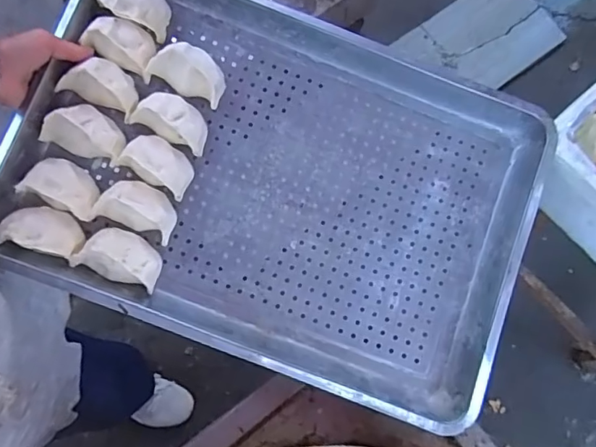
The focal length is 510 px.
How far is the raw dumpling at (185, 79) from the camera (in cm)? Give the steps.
Endpoints: (150, 59), (225, 89)
Real size ≈ 9.7 cm
Apparent size = sqrt((225 - 150)^2 + (89 - 59)^2) = 81 px
Depth = focal length * real size / apparent size = 510 * 9.7 / 81 = 61.1 cm
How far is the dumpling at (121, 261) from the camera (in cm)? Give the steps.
Endpoints: (71, 256), (154, 288)
Real size ≈ 10.0 cm
Apparent size = sqrt((154 - 71)^2 + (288 - 256)^2) = 89 px
Depth = focal length * real size / apparent size = 510 * 10.0 / 89 = 57.3 cm
